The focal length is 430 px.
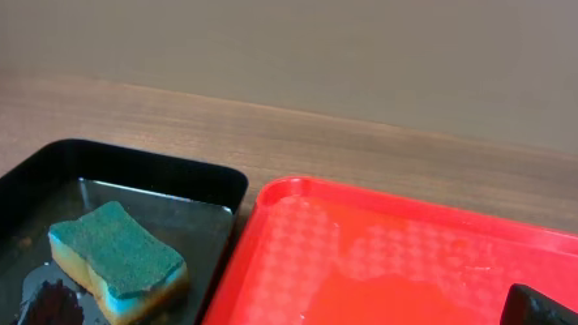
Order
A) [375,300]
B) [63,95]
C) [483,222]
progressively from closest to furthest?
[375,300] → [483,222] → [63,95]

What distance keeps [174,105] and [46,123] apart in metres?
0.157

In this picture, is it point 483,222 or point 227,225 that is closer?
point 227,225

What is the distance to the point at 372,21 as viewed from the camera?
55.3cm

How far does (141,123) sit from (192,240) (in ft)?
0.758

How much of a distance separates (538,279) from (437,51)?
1.053 ft

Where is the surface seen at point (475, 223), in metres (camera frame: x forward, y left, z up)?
(0.411, -0.182, -0.060)

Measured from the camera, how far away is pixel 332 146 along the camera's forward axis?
53.3 cm

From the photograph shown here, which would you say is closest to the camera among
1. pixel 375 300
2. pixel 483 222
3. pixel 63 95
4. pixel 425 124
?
pixel 375 300

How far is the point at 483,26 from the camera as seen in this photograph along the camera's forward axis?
1.782ft

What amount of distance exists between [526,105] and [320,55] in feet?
0.981

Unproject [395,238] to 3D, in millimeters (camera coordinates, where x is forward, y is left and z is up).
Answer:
(389, -99, -69)

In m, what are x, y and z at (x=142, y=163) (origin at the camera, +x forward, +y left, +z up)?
(0.389, 0.134, -0.001)

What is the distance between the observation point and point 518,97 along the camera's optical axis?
1.915 ft

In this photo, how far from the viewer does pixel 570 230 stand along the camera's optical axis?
0.442 metres

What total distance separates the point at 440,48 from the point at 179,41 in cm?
35.6

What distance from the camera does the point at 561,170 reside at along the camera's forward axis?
0.564 meters

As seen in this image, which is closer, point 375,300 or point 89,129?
point 375,300

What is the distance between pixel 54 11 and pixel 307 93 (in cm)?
37.0

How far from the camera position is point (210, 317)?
280 mm

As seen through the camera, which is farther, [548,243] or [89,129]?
[89,129]

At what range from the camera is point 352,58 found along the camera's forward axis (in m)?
0.579

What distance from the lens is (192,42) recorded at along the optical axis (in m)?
0.588
